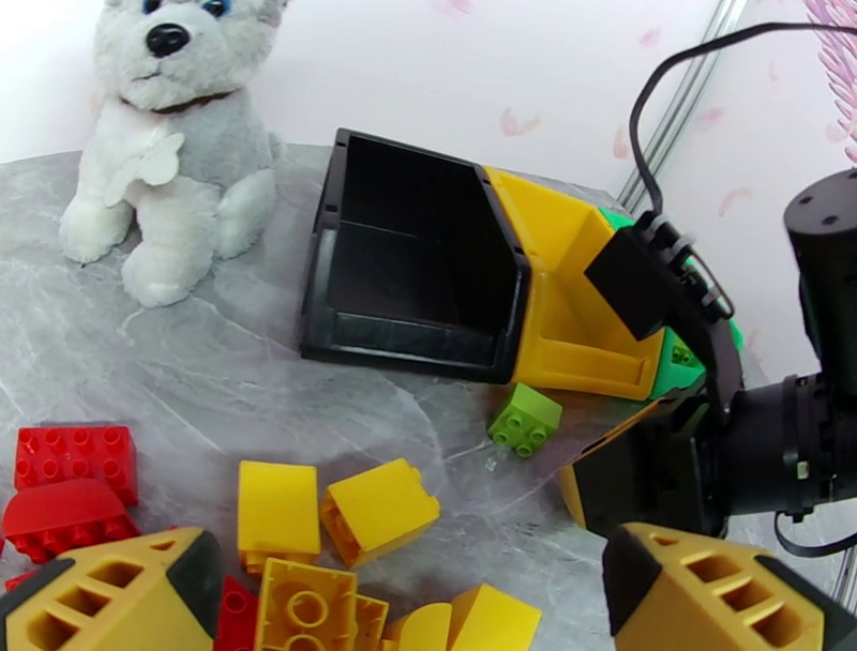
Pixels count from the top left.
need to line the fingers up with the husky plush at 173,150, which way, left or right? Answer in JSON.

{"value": "left"}

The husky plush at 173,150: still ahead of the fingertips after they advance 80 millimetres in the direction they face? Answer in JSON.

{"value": true}

